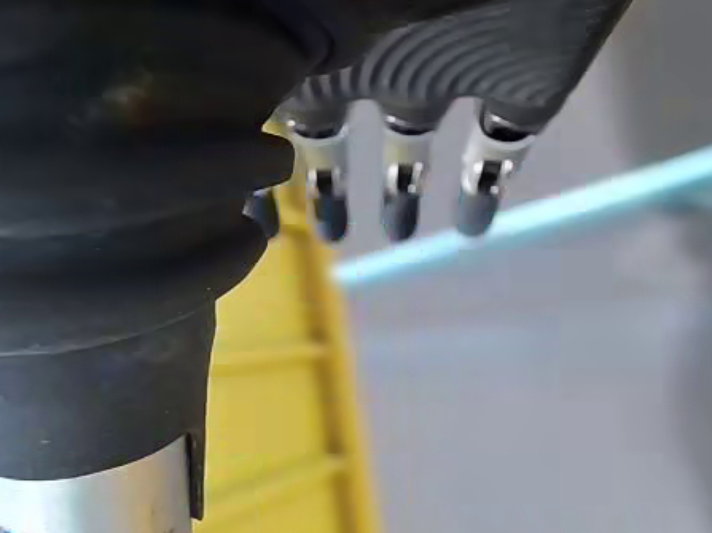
(1) What depth would a depth sensor at the camera report for pixel (174, 236)?
Solution: 0.061 m.
(2) Checking: how far is pixel (408, 198) from my camera right now?
Solution: 0.185 m.
(3) Say the depth of pixel (231, 271).
Solution: 0.067 m.
(4) Of pixel (187, 291) and pixel (559, 72), which one is farther from the camera?
Solution: Pixel (559, 72).
(5) From pixel (187, 291), how far is pixel (559, 72)?
Solution: 0.074 m.
(6) From the camera, how far is pixel (262, 91)?
Solution: 0.063 m.
